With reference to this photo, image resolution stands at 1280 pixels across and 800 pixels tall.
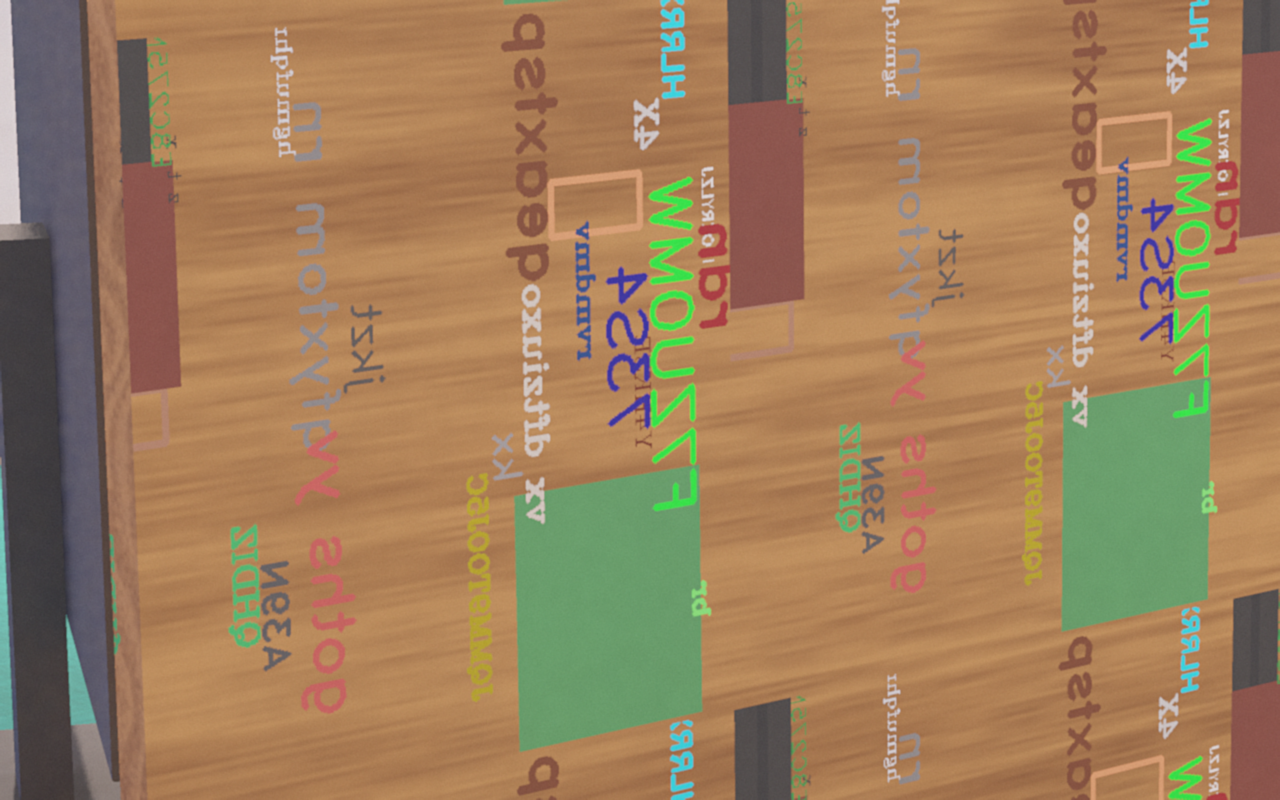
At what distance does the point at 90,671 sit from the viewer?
159.6cm

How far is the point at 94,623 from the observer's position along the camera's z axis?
5.082 ft

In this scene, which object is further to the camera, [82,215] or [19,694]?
[19,694]

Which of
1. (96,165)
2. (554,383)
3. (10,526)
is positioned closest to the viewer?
(96,165)

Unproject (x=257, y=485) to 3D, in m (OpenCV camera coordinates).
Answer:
(-0.140, 0.031, 1.354)

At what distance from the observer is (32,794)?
1748 mm

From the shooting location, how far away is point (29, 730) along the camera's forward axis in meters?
1.743

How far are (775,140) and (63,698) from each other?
1.593ft

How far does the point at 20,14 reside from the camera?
1886 mm

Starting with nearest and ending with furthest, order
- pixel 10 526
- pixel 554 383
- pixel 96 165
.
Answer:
pixel 96 165 → pixel 554 383 → pixel 10 526

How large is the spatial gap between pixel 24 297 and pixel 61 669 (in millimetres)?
178

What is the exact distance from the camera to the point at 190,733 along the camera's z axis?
1.351 metres

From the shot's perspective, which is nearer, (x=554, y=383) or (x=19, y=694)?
(x=554, y=383)

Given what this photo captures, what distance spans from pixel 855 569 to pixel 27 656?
429 mm

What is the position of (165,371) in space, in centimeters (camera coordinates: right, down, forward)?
(-17.0, -1.0, 132.3)

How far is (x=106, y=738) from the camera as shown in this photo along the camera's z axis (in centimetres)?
151.1

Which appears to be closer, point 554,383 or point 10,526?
point 554,383

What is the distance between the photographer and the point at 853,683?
5.077 feet

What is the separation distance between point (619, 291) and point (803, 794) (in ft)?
0.789

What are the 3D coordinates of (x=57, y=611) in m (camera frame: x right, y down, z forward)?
(-0.274, 0.099, 1.735)

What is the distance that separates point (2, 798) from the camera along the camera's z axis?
5.773 feet

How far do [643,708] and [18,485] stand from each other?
38.7 centimetres

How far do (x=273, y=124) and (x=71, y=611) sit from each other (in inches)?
17.70
